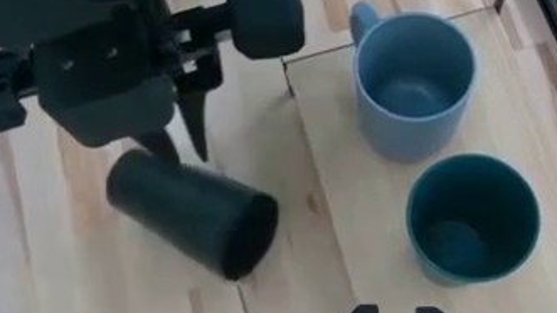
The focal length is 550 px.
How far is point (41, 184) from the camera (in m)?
0.515
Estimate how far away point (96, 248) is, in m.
0.498
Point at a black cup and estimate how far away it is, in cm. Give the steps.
Location: (204, 211)
Endpoints: (117, 162), (268, 248)
Size in the image = √((268 − 117)² + (248 − 162)²) = 174 px
Physical size ≈ 13.7 cm
Distance from the camera = focal length × physical size ÷ size in the image = 550 × 13.7 ÷ 174 = 43.3 cm
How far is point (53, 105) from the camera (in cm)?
23.2
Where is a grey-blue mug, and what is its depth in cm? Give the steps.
Location: (414, 63)
Endpoints: (411, 14), (421, 158)
Size in the image = √((421 − 411)² + (158 − 14)²) = 144 px
Physical size ≈ 10.7 cm
Distance from the camera = focal length × physical size ÷ size in the image = 550 × 10.7 ÷ 144 = 40.9 cm
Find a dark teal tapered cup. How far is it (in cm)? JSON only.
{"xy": [473, 206], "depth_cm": 41.3}
